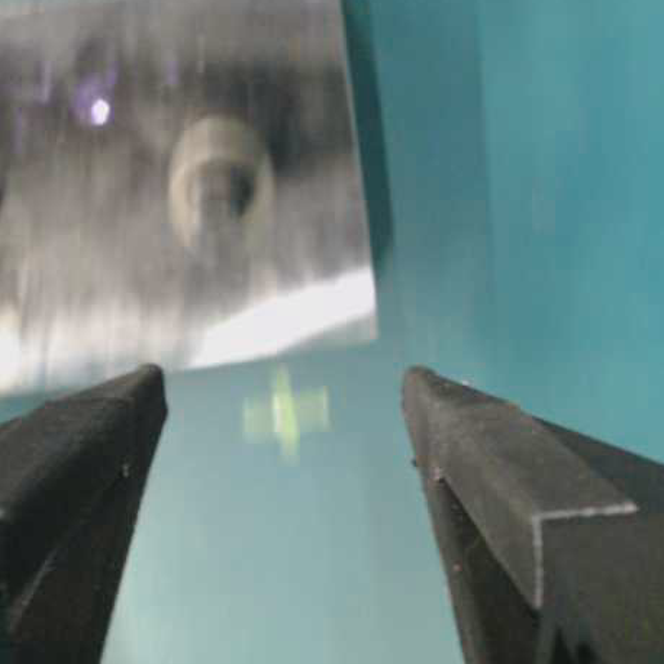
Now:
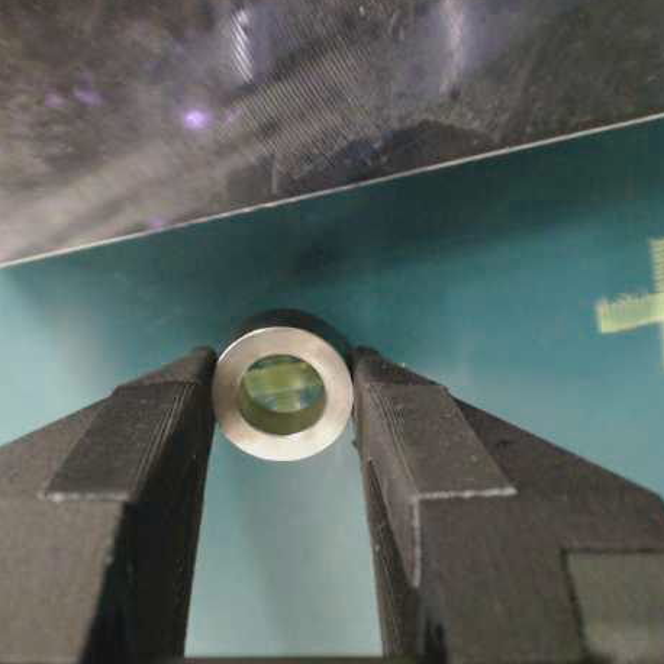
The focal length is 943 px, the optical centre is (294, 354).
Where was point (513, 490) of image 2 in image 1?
on the gripper
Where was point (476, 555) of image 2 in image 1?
on the gripper
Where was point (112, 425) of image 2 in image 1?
on the gripper
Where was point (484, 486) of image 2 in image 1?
on the gripper
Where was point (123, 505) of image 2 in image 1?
on the gripper
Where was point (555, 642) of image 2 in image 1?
on the gripper
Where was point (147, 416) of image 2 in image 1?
on the gripper
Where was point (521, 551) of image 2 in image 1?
on the gripper
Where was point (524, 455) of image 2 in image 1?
on the gripper
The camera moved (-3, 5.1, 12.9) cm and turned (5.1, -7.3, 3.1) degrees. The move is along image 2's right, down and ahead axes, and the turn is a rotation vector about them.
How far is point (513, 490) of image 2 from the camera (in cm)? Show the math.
Match in image 1: it moves with the camera, so can't triangulate
Estimated depth ~ 9.5 cm
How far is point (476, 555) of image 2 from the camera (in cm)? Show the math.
Match in image 1: it moves with the camera, so can't triangulate
Estimated depth ~ 8.2 cm
